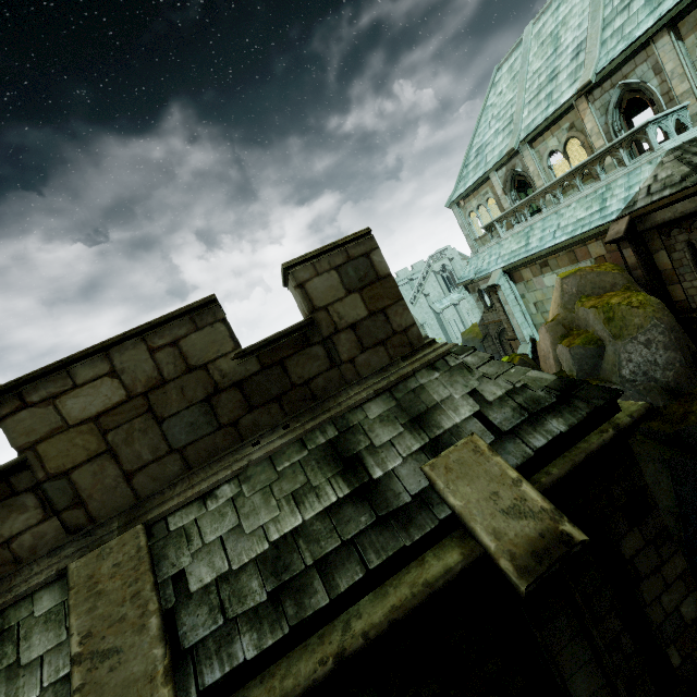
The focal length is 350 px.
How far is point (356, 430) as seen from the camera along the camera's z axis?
14.5ft

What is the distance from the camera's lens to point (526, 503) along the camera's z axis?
11.6 feet

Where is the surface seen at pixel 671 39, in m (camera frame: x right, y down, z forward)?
(11.19, -10.70, 12.08)

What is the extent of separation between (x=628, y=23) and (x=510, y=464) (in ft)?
62.2

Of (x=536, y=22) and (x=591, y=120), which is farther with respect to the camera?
(x=536, y=22)

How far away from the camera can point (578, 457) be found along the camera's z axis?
13.0ft

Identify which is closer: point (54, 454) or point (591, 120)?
point (54, 454)

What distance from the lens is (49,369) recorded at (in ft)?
13.1

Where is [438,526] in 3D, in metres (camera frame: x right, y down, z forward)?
(0.95, 1.88, 3.68)

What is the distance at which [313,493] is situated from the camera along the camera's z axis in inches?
158

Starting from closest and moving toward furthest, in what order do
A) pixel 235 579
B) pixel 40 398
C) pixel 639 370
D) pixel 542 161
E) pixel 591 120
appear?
1. pixel 235 579
2. pixel 40 398
3. pixel 639 370
4. pixel 591 120
5. pixel 542 161

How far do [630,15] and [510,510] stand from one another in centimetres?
1974

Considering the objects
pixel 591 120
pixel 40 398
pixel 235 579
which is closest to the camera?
pixel 235 579

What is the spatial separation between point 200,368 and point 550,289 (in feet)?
59.0

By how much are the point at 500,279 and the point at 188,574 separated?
19558mm

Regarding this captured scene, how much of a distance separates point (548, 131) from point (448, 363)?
18.6 m

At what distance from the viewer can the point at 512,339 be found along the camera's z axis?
21.5 m

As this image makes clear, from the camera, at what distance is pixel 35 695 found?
3148 millimetres

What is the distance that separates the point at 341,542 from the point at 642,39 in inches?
759

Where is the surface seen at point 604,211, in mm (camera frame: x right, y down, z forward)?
(9970, -5313, 13547)

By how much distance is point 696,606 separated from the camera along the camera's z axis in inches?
181

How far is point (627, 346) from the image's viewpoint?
11242 millimetres
